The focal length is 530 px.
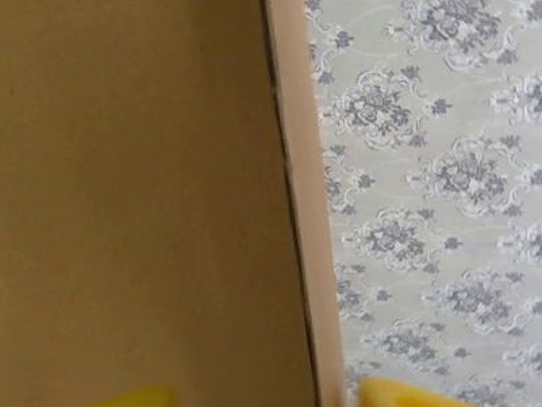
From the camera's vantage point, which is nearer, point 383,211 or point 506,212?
point 506,212

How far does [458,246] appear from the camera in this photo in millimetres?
433

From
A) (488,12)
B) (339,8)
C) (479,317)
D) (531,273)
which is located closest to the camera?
(488,12)

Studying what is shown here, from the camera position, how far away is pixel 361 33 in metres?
0.39

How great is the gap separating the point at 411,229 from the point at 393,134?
84mm

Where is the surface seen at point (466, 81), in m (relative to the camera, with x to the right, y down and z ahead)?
(0.137, -0.085, 0.373)

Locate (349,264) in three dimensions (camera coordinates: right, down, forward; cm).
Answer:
(7.2, 5.6, 48.6)

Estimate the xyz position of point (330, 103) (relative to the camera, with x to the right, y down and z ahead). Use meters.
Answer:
(0.047, -0.079, 0.421)

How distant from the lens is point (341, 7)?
1.256ft

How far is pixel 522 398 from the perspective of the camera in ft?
1.57

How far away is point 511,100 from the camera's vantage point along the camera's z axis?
0.37m

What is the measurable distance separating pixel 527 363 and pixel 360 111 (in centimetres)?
26.3

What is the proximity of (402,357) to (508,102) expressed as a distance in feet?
0.87

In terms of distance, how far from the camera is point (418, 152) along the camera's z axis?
410 mm

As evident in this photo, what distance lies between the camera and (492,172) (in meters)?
0.39

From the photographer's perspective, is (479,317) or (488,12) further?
(479,317)

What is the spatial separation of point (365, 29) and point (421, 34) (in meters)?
0.04

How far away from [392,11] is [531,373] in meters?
0.33

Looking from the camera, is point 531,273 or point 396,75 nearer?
point 396,75

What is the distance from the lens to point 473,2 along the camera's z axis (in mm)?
348

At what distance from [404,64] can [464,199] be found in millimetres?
115

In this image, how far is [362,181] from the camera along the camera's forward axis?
44.1 cm

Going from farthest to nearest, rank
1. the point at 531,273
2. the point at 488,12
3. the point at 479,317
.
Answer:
the point at 479,317, the point at 531,273, the point at 488,12
